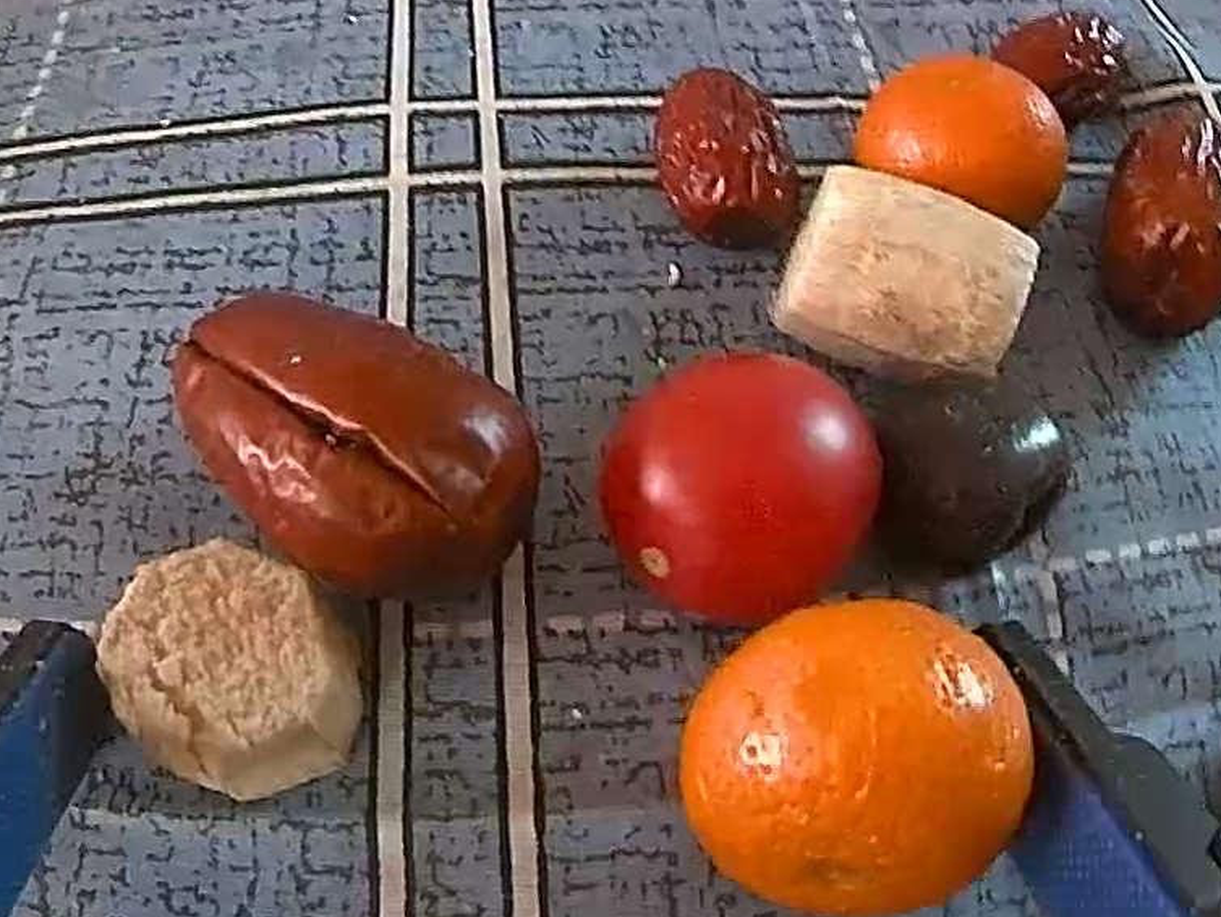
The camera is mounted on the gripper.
Based on the image, is the red tomato at (739, 485) more than 2.7 inches across? (Y/N) Answer: N
If the beige chunk at (229, 692) marks the destination, how far should the dark plum at (970, 469) travel left/right, up/down and forward/back as the camera sees it? Use inches. No need to be exact. Positive means right and down and forward. Answer: -3, 1, -1
quick one: does the beige chunk move right or left to get to the red tomato at (739, 485)? Answer: right
As seen in the frame, should the orange at (857, 760) be carried up or down to reach the red tomato at (739, 485)? Answer: up
